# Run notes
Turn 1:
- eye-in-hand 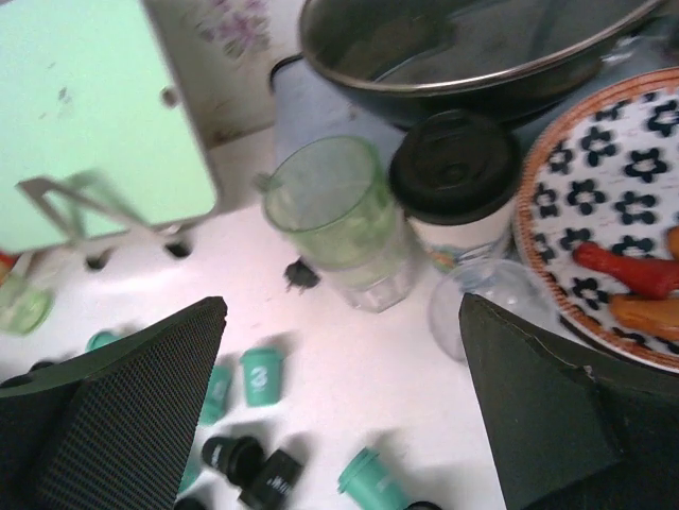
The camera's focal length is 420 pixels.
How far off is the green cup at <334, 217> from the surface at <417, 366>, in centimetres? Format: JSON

{"estimate_cm": 13.8}

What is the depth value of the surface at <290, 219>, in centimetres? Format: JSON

{"estimate_cm": 27.5}

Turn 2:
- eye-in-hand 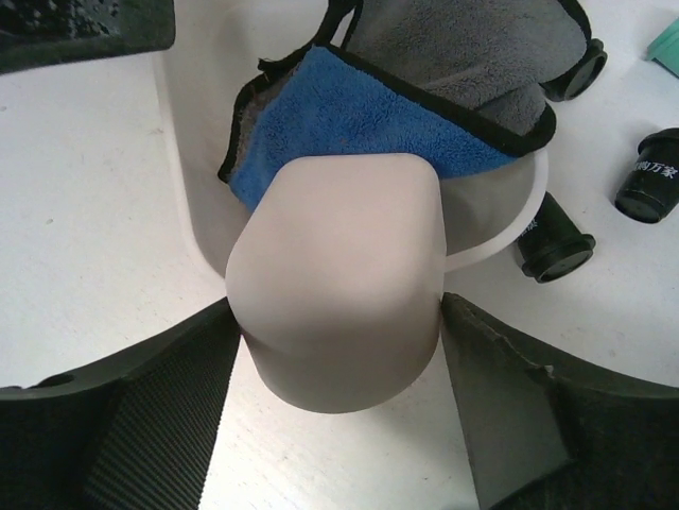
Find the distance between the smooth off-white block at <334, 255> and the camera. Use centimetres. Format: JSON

{"estimate_cm": 11.6}

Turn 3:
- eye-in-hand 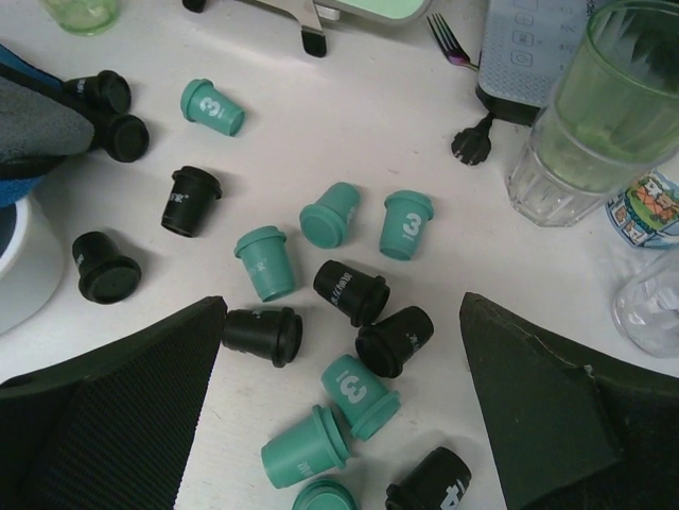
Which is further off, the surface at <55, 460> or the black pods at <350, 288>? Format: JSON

{"estimate": "black pods at <350, 288>"}

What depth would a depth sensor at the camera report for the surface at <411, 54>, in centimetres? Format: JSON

{"estimate_cm": 39.8}

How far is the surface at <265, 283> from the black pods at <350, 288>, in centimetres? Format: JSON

{"estimate_cm": 5.4}

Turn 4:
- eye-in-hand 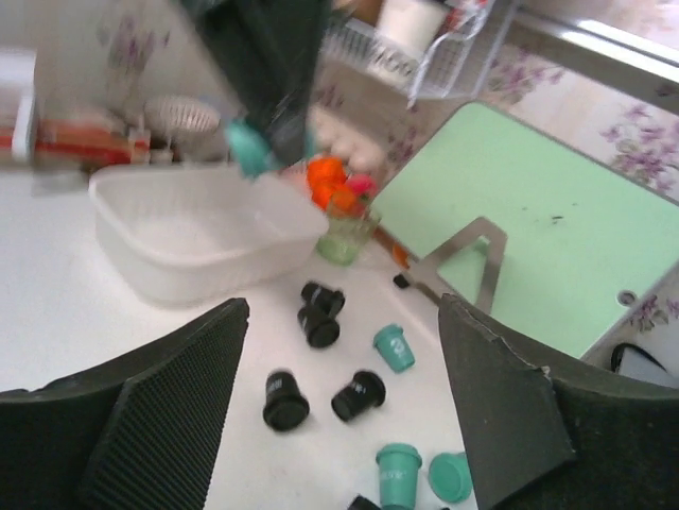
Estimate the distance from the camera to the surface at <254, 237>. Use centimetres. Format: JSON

{"estimate_cm": 54.3}

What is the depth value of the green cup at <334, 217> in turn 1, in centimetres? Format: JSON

{"estimate_cm": 27.1}

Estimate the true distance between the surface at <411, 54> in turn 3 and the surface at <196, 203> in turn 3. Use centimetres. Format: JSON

{"estimate_cm": 25.5}

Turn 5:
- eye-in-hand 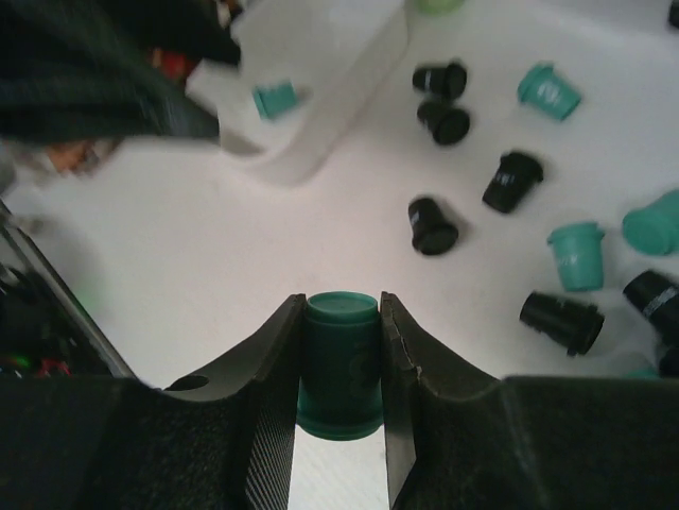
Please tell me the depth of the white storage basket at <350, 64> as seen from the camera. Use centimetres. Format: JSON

{"estimate_cm": 36.0}

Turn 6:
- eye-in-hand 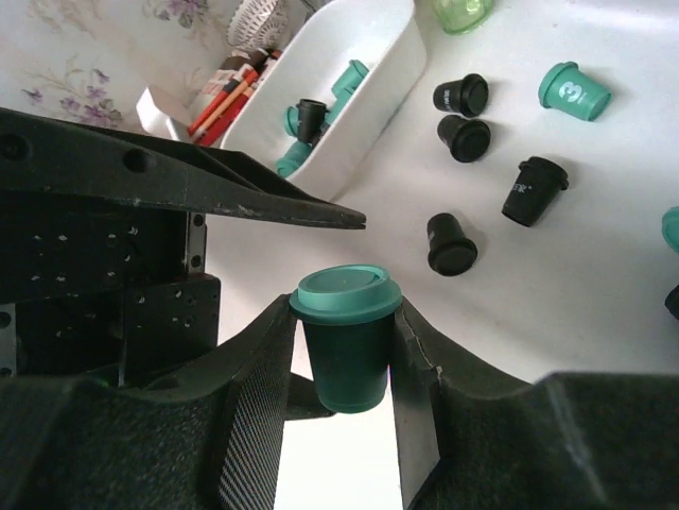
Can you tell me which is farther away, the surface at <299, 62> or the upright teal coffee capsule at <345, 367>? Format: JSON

{"estimate": "surface at <299, 62>"}

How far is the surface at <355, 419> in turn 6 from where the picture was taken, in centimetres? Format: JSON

{"estimate_cm": 31.7}

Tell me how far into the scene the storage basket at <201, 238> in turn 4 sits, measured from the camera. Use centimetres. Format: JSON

{"estimate_cm": 49.9}

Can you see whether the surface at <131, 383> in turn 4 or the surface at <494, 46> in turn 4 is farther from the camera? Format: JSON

{"estimate": "surface at <494, 46> in turn 4"}

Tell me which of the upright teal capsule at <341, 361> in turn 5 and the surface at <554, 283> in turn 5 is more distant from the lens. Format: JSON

{"estimate": "surface at <554, 283> in turn 5"}

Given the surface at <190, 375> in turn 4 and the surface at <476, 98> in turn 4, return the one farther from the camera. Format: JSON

{"estimate": "surface at <476, 98> in turn 4"}

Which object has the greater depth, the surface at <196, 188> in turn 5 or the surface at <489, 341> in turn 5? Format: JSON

{"estimate": "surface at <196, 188> in turn 5"}

